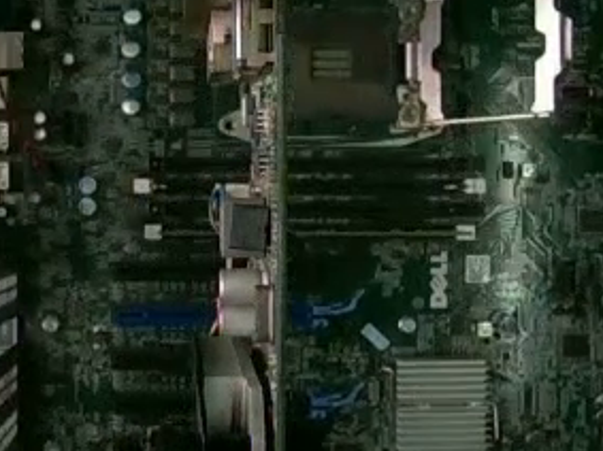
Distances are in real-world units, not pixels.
range point (467, 362) to point (158, 232): 0.15 metres
distance point (382, 166) to the motherboard seen at (471, 271): 0.06 metres
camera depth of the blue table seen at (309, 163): Blue table not found
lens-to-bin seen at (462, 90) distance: No bin in view
